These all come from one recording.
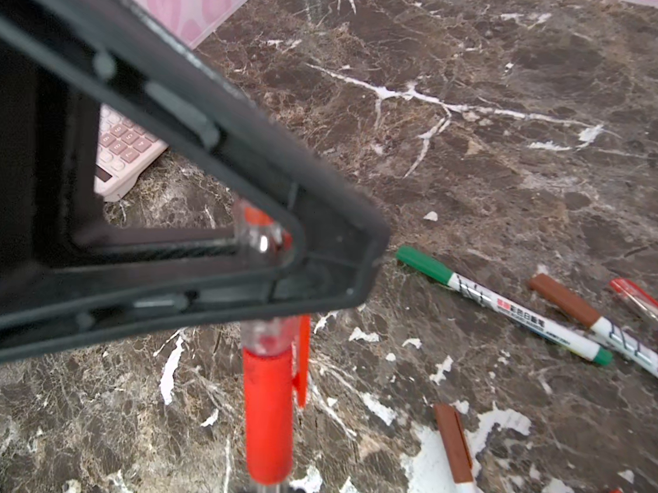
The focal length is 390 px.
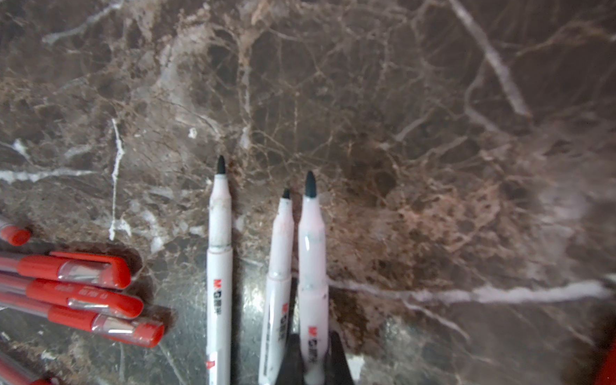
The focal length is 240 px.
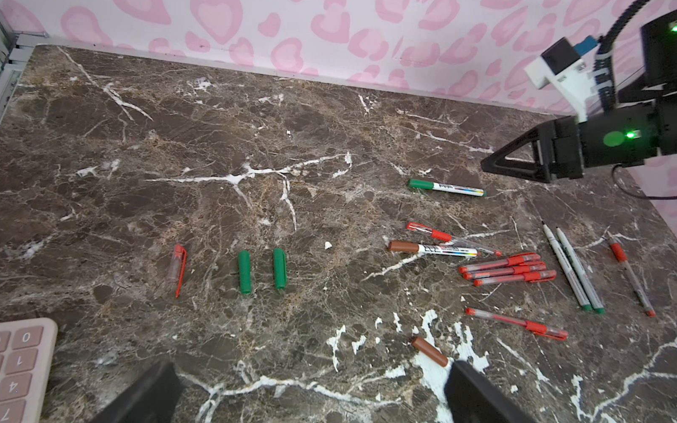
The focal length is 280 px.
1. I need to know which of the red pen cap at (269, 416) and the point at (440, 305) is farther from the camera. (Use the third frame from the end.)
The point at (440, 305)
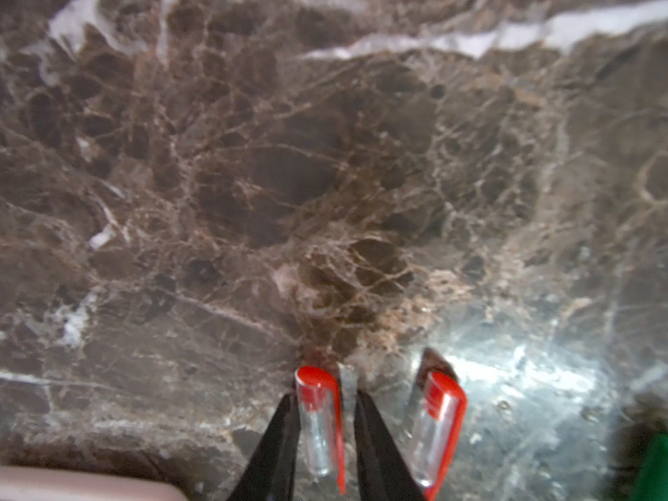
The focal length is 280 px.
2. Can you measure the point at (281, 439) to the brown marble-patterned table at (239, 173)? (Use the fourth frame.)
6.7 centimetres
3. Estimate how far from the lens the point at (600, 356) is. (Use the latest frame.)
8.4 centimetres
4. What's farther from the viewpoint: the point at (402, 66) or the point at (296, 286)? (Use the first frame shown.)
The point at (402, 66)
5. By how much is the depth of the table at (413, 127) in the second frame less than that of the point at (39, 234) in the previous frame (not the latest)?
17.0 centimetres
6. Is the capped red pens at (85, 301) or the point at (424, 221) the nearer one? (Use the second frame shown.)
The point at (424, 221)
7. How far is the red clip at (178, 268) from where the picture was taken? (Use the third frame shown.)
27.7 centimetres
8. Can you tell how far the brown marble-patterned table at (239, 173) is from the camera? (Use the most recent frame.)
7.8 centimetres
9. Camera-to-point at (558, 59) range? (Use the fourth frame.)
6.4 centimetres
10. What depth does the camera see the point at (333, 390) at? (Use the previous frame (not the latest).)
28.4 centimetres
